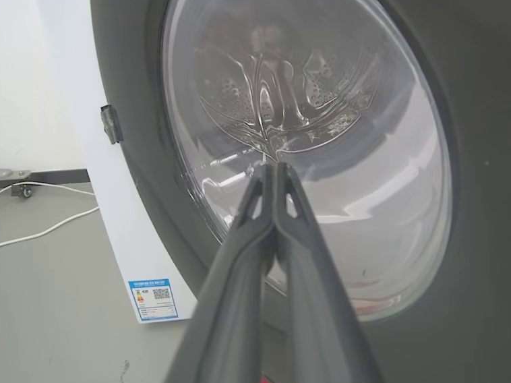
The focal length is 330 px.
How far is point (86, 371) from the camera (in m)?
0.573
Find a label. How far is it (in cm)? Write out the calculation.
Position in the image: (152, 290)
Edge pixels: (136, 304), (172, 295)
Size in the image = sqrt((172 - 136)^2 + (304 - 295)^2) = 37 px
True size ≈ 6.9 cm
Depth = focal length * true size / size in the image = 330 * 6.9 / 37 = 61.5 cm
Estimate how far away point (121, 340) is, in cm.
62.5
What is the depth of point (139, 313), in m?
0.611
